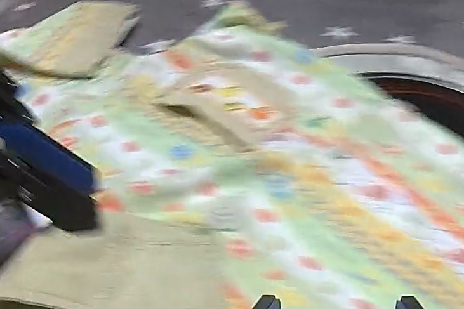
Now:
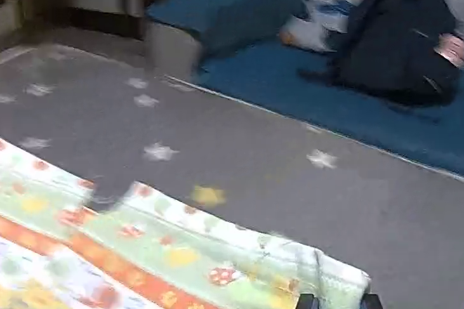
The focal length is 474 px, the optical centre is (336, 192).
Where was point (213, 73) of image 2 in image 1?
out of view
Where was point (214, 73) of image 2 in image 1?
out of view
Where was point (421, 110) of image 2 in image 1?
out of view
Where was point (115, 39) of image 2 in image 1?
out of view
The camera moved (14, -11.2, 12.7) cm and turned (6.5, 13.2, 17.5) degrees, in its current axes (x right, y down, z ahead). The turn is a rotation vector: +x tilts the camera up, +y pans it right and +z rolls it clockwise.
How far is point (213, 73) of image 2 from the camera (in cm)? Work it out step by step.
In image 1: out of view, so can't triangulate
Depth ≈ 130.4 cm
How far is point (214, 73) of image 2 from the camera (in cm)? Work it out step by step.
In image 1: out of view, so can't triangulate
Depth ≈ 129.5 cm
